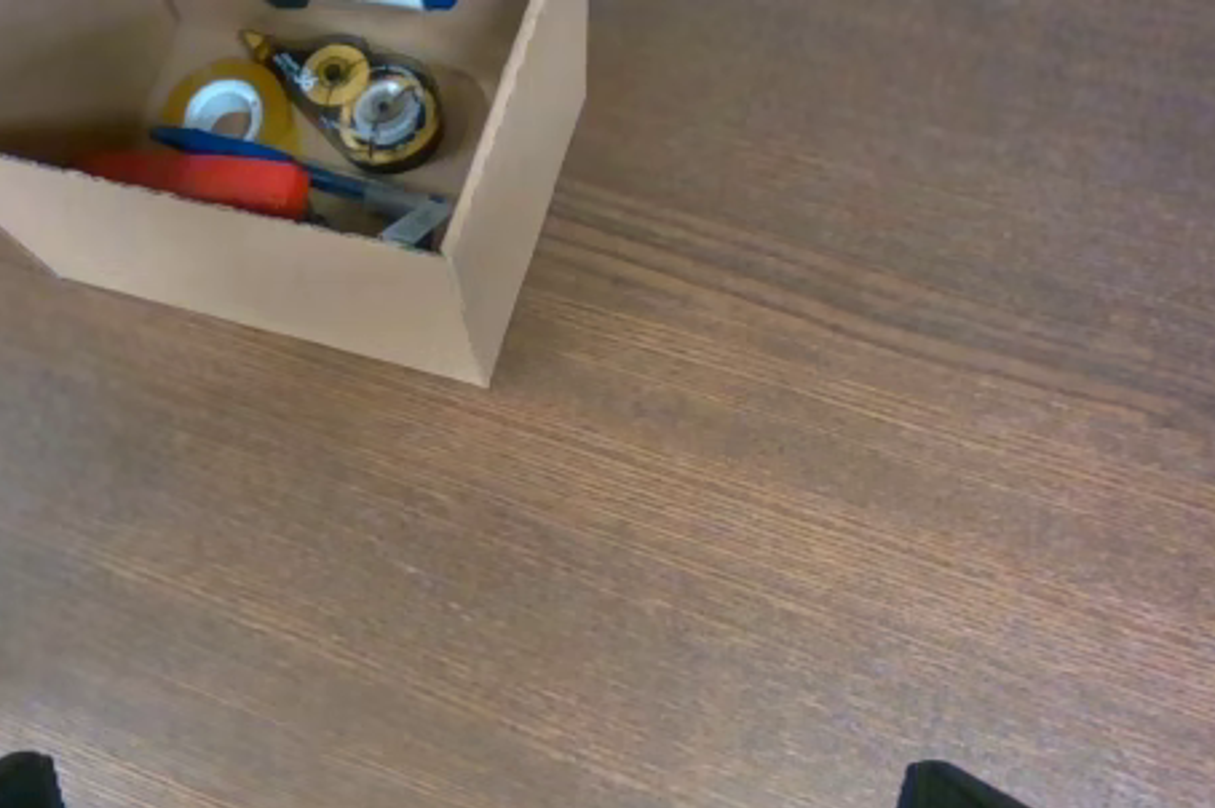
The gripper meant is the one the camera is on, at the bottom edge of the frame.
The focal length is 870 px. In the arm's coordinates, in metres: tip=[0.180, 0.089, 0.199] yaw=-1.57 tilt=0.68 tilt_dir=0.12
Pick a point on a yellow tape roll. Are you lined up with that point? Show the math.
Yellow tape roll: at (279, 135)
Where the gripper would land if lowered straight down: (545, 732)
Error right in the picture ≈ -0.106 m
Error up in the picture ≈ 0.236 m
Picture right, in the arm's axes = (cos(yaw), sin(yaw)) = (cos(-1.57), sin(-1.57)) = (0.001, -1.000)
Picture up, in the arm's axes = (-sin(yaw), cos(yaw)) = (1.000, 0.001)
Move = error right × picture right + error up × picture up = -0.106 × (0.001, -1.000) + 0.236 × (1.000, 0.001) = (0.236, 0.106) m
Target = tip + move = (0.180, 0.089) + (0.236, 0.106) = (0.416, 0.195) m
Distance to move = √(0.236² + 0.106²) = 0.259 m
Lined up (within 0.02 m)? 0.259 ≥ 0.02, so no
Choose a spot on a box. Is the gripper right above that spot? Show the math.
Box: at (36, 78)
Where the gripper would land if lowered straight down: (545, 732)
Error right in the picture ≈ -0.184 m
Error up in the picture ≈ 0.232 m
Picture right, in the arm's axes = (cos(yaw), sin(yaw)) = (cos(-1.57), sin(-1.57)) = (0.001, -1.000)
Picture up, in the arm's axes = (-sin(yaw), cos(yaw)) = (1.000, 0.001)
Move = error right × picture right + error up × picture up = -0.184 × (0.001, -1.000) + 0.232 × (1.000, 0.001) = (0.232, 0.184) m
Target = tip + move = (0.180, 0.089) + (0.232, 0.184) = (0.412, 0.273) m
Distance to move = √(0.232² + 0.184²) = 0.296 m
Lined up (within 0.02 m)? 0.296 ≥ 0.02, so no
